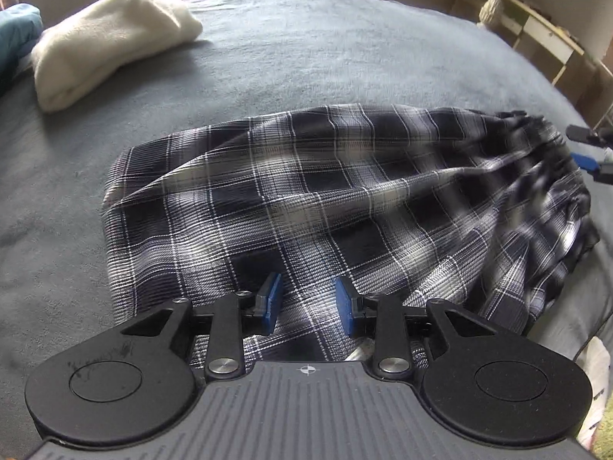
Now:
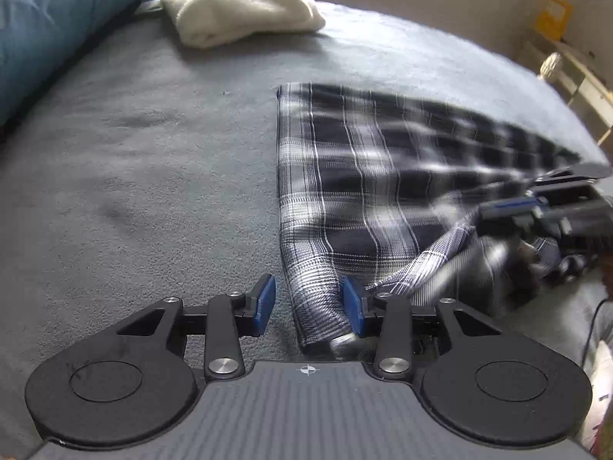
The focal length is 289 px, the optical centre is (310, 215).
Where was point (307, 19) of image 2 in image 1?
[175, 32]
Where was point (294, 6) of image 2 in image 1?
[155, 22]
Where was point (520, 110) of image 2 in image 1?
[462, 75]
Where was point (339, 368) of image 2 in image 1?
on the gripper
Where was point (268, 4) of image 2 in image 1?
[124, 29]
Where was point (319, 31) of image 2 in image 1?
[196, 38]
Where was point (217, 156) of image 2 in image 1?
[73, 277]
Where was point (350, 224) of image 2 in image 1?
hidden
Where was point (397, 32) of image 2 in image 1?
[300, 11]
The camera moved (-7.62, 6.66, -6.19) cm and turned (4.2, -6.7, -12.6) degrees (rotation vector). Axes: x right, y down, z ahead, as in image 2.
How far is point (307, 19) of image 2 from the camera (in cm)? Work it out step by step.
Same point in image 1: (175, 32)
Lens distortion: too large to triangulate
Depth by eye: about 36.3 cm
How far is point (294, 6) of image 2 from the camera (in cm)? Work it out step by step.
Same point in image 1: (155, 22)
Lens distortion: too large to triangulate
Depth by eye: about 34.1 cm
